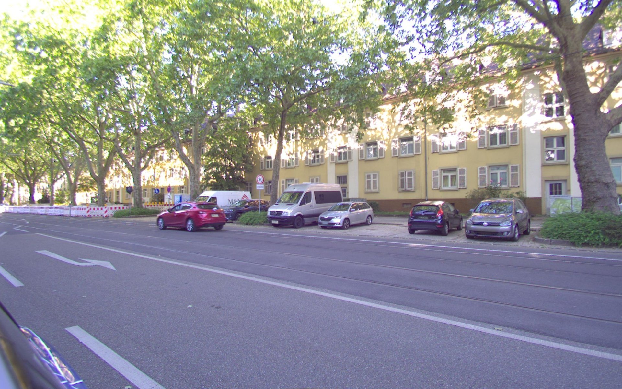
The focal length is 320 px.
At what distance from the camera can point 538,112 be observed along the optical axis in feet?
72.8

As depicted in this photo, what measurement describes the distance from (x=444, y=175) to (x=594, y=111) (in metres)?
14.7

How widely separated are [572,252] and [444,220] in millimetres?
5001

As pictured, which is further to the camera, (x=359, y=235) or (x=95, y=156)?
(x=95, y=156)

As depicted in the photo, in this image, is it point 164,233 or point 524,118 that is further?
point 524,118

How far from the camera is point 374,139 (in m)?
30.1

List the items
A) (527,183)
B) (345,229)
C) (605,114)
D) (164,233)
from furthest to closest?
(527,183) > (345,229) > (164,233) > (605,114)

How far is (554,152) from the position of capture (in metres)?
26.8

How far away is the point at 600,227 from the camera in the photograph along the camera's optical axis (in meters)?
10.6

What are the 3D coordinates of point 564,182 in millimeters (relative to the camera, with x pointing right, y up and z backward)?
(17175, 704, -21476)

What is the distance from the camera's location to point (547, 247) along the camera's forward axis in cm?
1076

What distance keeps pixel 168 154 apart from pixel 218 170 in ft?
56.3

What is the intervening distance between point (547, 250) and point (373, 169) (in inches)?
829

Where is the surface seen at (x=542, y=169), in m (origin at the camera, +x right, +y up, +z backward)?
(16.11, 1.62, -22.04)

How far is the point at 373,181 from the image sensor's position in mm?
30074

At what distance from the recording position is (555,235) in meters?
11.3

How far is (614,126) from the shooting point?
11700 millimetres

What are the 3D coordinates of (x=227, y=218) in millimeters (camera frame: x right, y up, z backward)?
(-3735, -1160, -15329)

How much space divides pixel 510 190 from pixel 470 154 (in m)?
3.77

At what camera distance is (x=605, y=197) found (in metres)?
11.4

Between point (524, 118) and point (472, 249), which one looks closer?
point (472, 249)

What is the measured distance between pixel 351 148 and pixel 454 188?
33.3 ft

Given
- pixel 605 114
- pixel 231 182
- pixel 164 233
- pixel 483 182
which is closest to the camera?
pixel 605 114
